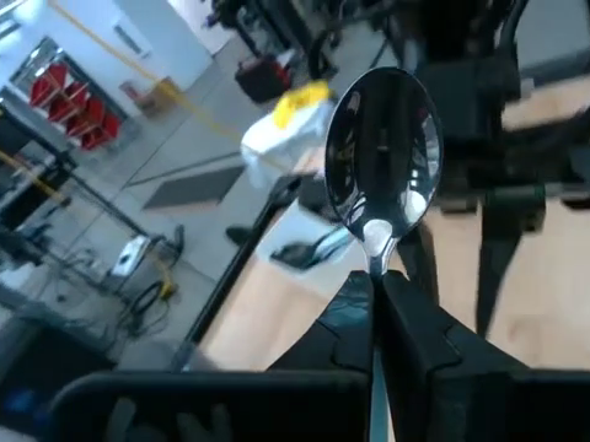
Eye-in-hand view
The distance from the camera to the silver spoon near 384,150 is 4.4 in.
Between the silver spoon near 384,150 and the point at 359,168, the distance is 0.3 in.
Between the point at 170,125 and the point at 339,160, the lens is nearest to the point at 339,160.
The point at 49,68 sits 203.6 in from the camera.
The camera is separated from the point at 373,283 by 3.9 in.
